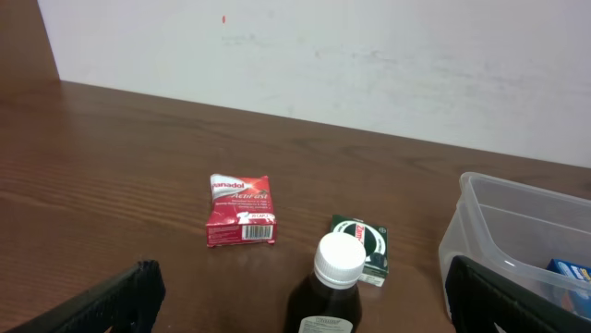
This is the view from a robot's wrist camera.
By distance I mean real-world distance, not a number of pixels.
From the spot at pixel x=120, y=127 to the spot at pixel x=163, y=72 it is 0.16 metres.
Measured from the camera, the spot at pixel x=164, y=215 is 0.34 metres away.
Of the spot at pixel x=120, y=127 and the spot at pixel x=163, y=72, the camera is farther from the spot at pixel x=163, y=72.
Taking depth into account, the spot at pixel x=264, y=44 and the spot at pixel x=64, y=104 are 0.38 metres apart.
Between the spot at pixel x=164, y=215 and the spot at pixel x=279, y=300, the distance is 0.17 metres.
The camera's distance to the spot at pixel x=337, y=30 is greater than its distance to the spot at pixel x=279, y=300 by 0.24 metres.
In camera coordinates, the spot at pixel x=264, y=44 has a depth of 0.54 metres.
The camera's distance to the spot at pixel x=64, y=104 comes out to 0.54 metres.
